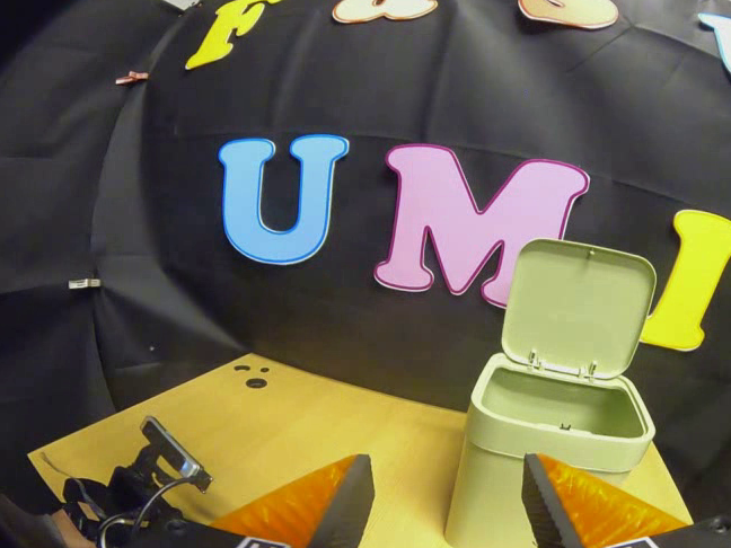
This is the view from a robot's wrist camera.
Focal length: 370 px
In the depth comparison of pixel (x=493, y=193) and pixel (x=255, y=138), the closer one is pixel (x=493, y=193).
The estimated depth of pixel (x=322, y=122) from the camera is 66 centimetres.
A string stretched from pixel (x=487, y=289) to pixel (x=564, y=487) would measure 54 centimetres.
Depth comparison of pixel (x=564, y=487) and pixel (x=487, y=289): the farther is pixel (x=487, y=289).
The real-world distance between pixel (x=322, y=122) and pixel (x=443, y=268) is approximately 41 centimetres.
